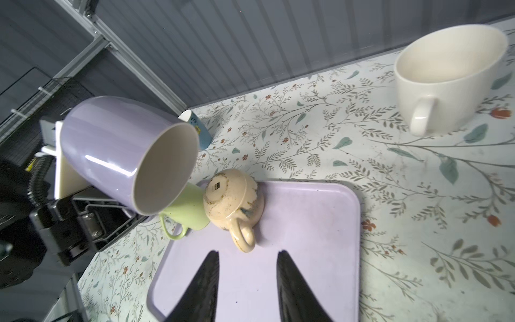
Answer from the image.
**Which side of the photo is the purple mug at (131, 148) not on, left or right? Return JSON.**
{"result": "right"}

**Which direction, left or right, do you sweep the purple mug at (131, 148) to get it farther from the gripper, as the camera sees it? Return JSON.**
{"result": "left"}

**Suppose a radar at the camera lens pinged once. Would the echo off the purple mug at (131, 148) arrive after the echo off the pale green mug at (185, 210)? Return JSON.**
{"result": "no"}

